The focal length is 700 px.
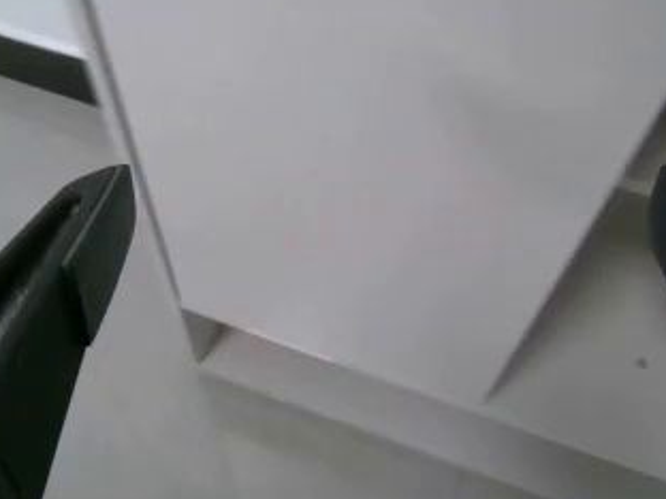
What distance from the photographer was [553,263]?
0.393 m

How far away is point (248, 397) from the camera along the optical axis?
2.373ft

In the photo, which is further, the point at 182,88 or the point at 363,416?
the point at 363,416

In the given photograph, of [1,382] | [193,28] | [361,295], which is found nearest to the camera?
[1,382]

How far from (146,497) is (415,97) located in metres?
0.512

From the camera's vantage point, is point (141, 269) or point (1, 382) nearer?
point (1, 382)

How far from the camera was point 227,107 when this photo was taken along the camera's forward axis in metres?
0.378

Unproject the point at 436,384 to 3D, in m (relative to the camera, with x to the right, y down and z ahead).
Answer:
(0.085, 0.110, 0.573)

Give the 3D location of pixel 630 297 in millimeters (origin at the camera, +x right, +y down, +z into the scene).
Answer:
(267, 43, 616)

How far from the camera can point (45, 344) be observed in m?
0.095

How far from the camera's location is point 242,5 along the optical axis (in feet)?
1.044

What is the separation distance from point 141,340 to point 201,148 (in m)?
0.389

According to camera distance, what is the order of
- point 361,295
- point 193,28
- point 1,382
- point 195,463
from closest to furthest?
point 1,382
point 193,28
point 361,295
point 195,463

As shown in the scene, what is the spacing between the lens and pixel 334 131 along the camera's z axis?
36.6cm

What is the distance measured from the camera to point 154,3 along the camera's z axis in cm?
33.4

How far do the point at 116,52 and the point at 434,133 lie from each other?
17.6cm

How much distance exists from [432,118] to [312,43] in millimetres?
68

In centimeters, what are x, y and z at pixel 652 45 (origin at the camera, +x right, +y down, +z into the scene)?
(12.5, -8.0, 26.5)

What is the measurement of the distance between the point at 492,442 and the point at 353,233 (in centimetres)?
35.5

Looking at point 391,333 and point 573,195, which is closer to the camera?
point 573,195

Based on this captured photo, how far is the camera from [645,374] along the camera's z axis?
0.582m

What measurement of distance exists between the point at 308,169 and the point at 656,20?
0.202 metres

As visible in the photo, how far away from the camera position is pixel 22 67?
2.862ft
